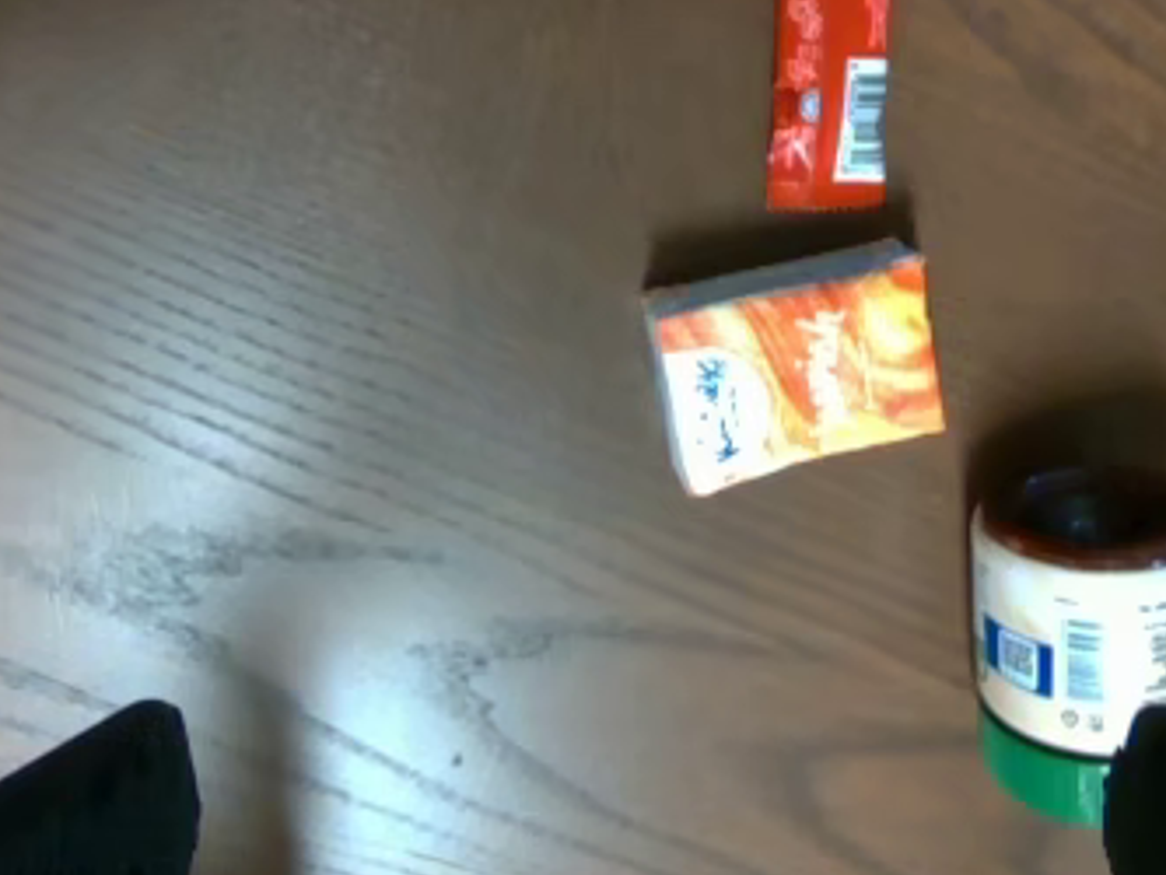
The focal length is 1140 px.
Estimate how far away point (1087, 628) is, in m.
0.296
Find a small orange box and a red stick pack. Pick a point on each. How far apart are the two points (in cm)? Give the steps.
Small orange box: at (793, 348), depth ≈ 29.3 cm
Red stick pack: at (824, 117), depth ≈ 29.9 cm
Offset in the image plane ≈ 6.1 cm
Depth offset = 29.9 - 29.3 = 0.6 cm
Straight-line distance = sqrt(offset in the image plane^2 + depth offset^2) = sqrt(6.1^2 + 0.6^2) = 6.1 cm
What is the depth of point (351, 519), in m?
0.320
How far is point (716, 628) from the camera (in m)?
0.349
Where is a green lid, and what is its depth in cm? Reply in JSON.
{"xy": [1048, 782], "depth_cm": 32.1}
